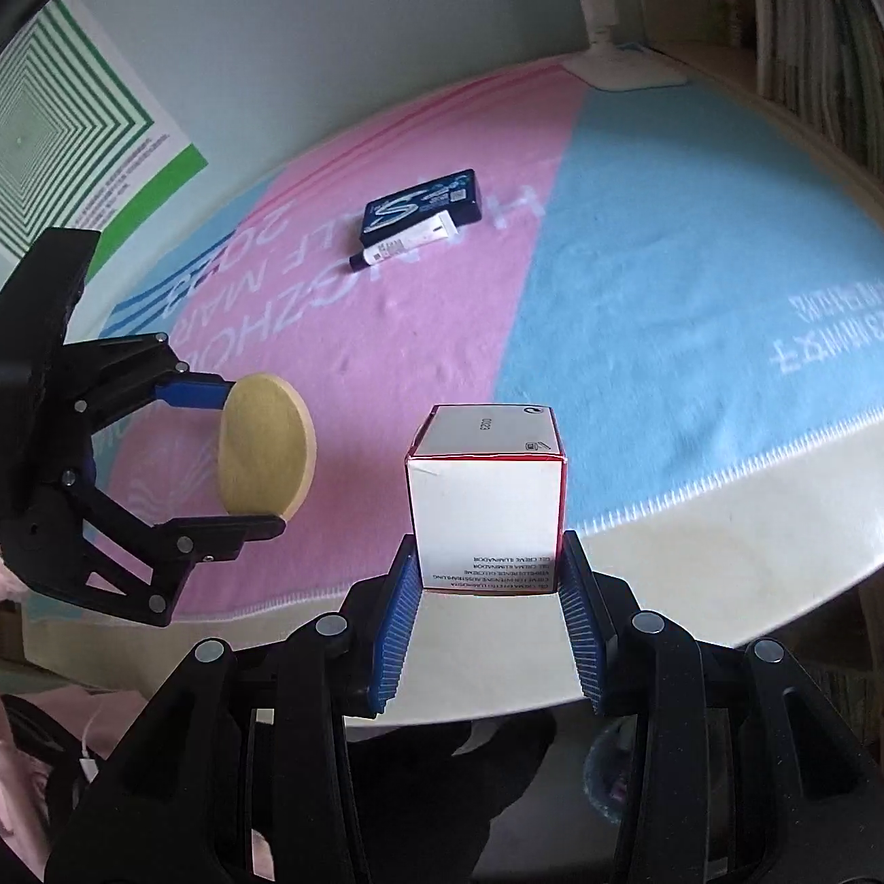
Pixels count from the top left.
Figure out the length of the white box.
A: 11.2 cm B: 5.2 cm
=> B
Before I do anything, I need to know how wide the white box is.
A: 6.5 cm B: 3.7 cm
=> B
